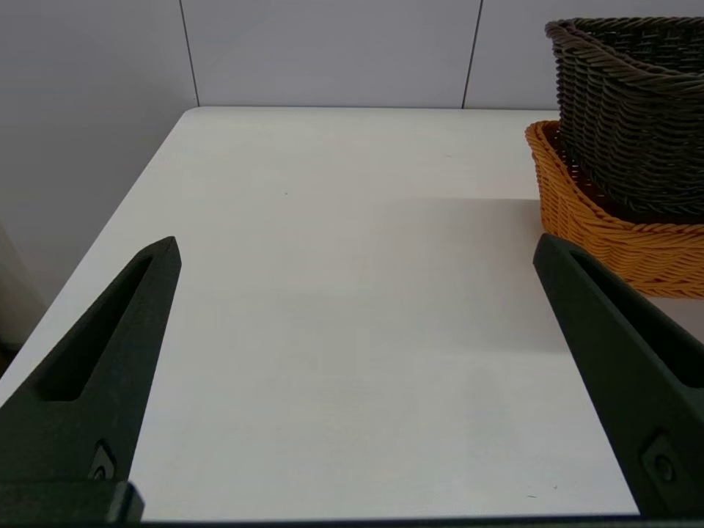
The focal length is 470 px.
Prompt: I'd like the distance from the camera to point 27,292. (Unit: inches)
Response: 38.4 in

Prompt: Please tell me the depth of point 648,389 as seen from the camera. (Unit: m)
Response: 0.084 m

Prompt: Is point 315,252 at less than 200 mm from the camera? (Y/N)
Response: N

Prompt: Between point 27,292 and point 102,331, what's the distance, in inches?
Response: 43.5 in

